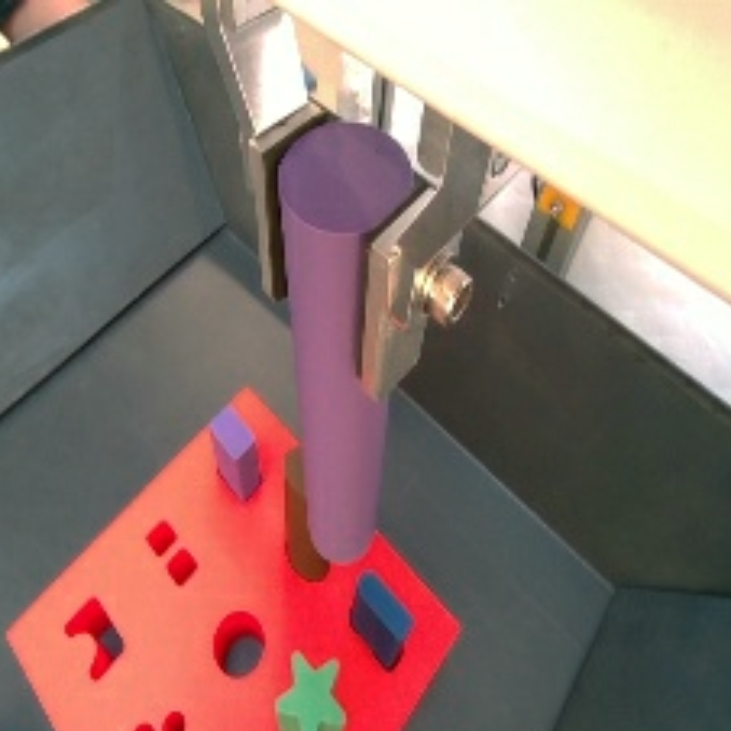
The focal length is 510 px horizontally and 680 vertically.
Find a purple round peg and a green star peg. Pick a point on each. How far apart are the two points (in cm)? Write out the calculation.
Purple round peg: pixel (338, 182), depth ≈ 12.1 cm
Green star peg: pixel (312, 719), depth ≈ 24.1 cm
Difference in the image plane ≈ 15.2 cm
Depth difference = 24.1 - 12.1 = 12.0 cm
Straight-line distance = √(difference in the image plane² + depth difference²) = √(15.2² + 12.0²) = 19.4 cm
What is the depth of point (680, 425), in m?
0.336
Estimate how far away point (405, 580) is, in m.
0.375
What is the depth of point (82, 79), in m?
0.511
